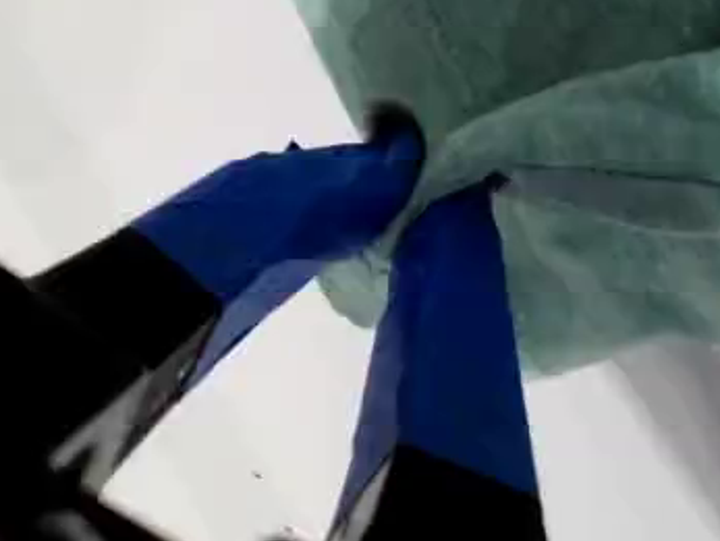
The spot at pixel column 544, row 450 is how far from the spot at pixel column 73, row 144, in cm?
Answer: 12.7 cm
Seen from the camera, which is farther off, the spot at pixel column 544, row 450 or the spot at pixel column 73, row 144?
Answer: The spot at pixel column 73, row 144
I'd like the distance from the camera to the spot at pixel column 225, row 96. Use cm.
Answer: 20.2 cm
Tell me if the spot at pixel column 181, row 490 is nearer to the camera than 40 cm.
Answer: Yes
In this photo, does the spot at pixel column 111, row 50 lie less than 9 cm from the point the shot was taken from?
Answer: No
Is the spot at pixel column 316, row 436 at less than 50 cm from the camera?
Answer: Yes
